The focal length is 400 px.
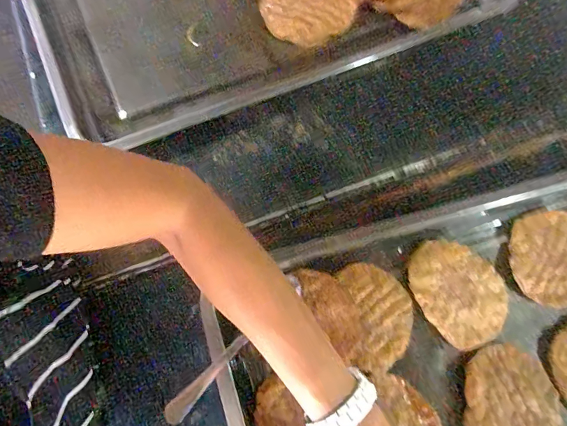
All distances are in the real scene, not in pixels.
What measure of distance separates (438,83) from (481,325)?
28.3cm

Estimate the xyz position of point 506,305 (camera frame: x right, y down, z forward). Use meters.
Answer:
(0.233, 0.097, 0.463)

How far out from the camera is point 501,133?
1.747 ft

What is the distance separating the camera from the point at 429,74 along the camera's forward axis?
1.656 ft

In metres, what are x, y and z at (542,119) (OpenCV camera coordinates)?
(0.328, -0.123, 0.552)

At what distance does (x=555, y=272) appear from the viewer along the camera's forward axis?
480 millimetres

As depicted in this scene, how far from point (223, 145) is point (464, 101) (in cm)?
30.8

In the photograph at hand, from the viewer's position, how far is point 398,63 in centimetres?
49.1

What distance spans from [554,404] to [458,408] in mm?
96

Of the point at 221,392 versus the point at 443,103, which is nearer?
the point at 221,392

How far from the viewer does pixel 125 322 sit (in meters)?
0.427

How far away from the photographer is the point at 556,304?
0.474 meters

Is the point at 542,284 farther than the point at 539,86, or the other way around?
the point at 539,86

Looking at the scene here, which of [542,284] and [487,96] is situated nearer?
[542,284]

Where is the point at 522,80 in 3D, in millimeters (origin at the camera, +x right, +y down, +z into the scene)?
(306, -174, 551)

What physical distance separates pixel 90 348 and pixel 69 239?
0.252m

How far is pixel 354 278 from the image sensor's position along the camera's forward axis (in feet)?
1.476

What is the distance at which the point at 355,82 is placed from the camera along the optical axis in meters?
0.483

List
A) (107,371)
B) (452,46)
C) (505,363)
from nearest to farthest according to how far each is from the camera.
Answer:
(107,371) → (505,363) → (452,46)

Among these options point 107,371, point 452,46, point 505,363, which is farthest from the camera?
point 452,46

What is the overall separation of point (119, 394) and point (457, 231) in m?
0.412

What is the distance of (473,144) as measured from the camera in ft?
1.709

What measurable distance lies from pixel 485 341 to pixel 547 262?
0.114 meters
